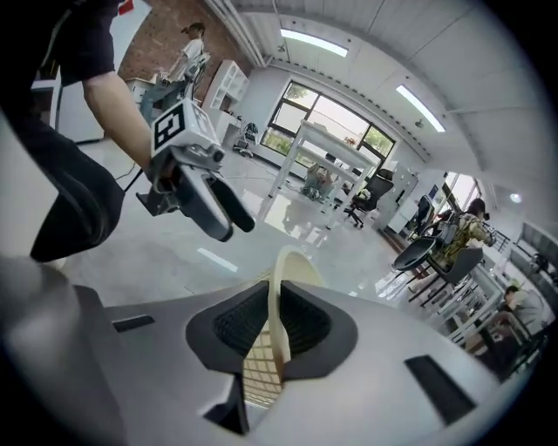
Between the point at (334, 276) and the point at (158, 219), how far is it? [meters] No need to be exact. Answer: 1.0
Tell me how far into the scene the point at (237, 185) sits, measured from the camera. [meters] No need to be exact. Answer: 1.2
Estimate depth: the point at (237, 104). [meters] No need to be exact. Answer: 2.9
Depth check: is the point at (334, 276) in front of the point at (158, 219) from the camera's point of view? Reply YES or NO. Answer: NO
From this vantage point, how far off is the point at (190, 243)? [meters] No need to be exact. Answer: 0.5
